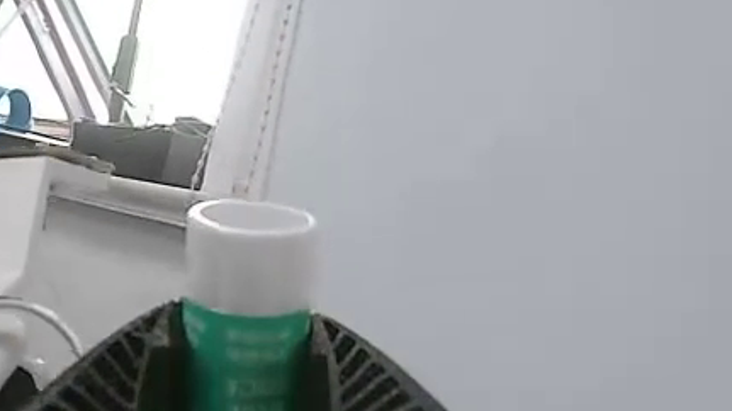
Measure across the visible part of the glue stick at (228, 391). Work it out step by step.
Real size ≈ 1.7 cm
Edges: (190, 389), (293, 395)
Apparent size = √((293 − 190)² + (395 − 389)²) = 103 px
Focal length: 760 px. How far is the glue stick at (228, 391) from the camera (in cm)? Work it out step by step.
Depth = focal length × real size ÷ apparent size = 760 × 1.7 ÷ 103 = 12.5 cm
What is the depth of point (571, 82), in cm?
43.6
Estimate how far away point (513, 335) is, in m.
0.423
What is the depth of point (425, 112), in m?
0.492
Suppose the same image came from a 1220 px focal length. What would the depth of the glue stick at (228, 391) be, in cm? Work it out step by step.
Depth = focal length × real size ÷ apparent size = 1220 × 1.7 ÷ 103 = 20.1 cm
